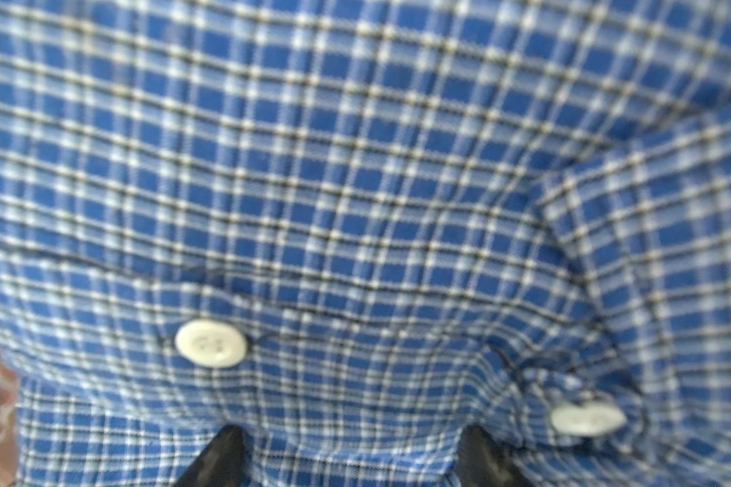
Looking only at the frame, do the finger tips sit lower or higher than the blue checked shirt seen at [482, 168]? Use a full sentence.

In the frame, the finger tips appear lower than the blue checked shirt seen at [482, 168].

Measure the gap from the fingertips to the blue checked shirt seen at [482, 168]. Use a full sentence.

From the fingertips, the distance to the blue checked shirt seen at [482, 168] comes to 75 mm.

